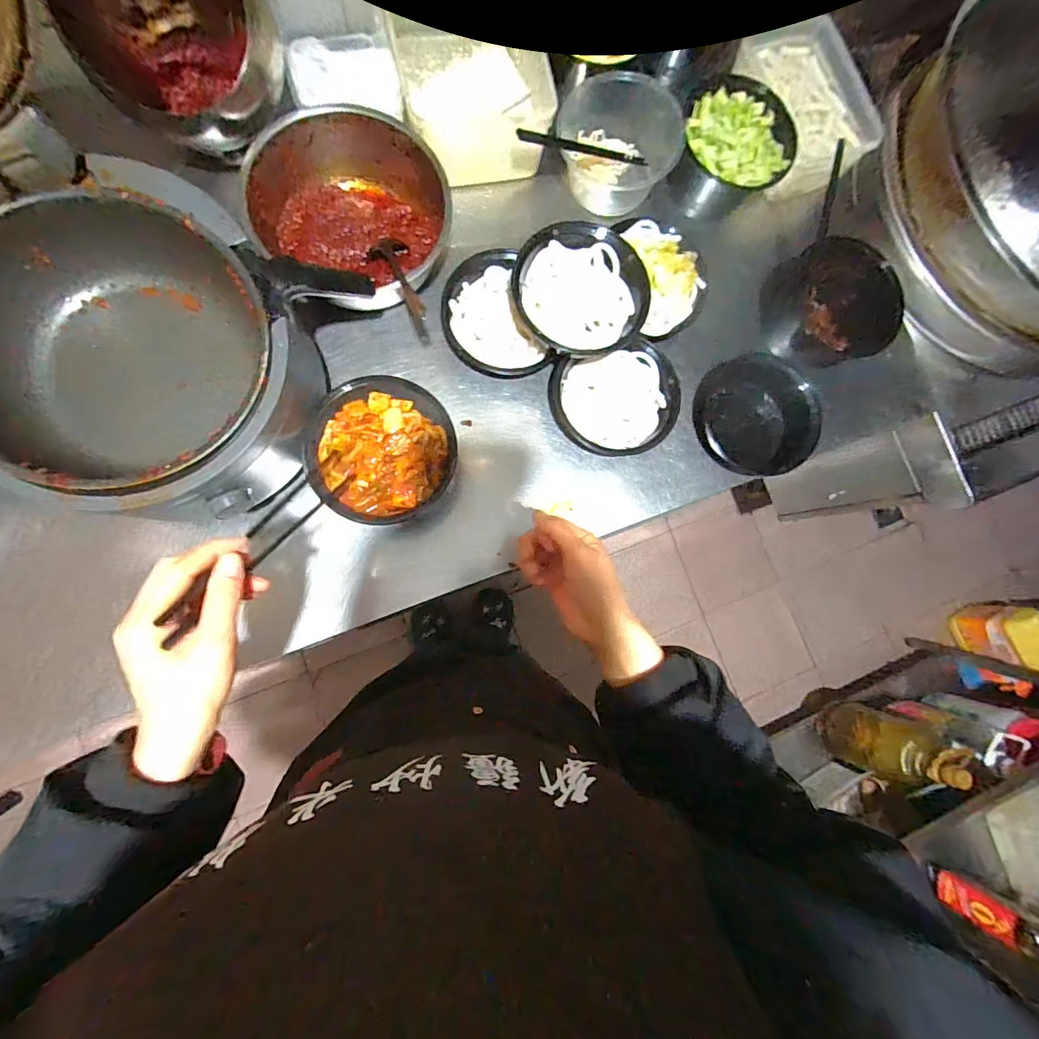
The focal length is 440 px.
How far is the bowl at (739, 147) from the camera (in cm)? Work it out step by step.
Edge pixels: (724, 75), (724, 217)
Real size ≈ 21.0 cm
Size in the image = 217 - 75 = 142 px
Depth = focal length × real size / size in the image = 440 × 21.0 / 142 = 65.1 cm
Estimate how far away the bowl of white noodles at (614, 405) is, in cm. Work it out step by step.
Edge pixels: (548, 398), (680, 398)
Real size ≈ 18.5 cm
Size in the image = 680 - 548 = 132 px
Depth = focal length × real size / size in the image = 440 × 18.5 / 132 = 61.7 cm
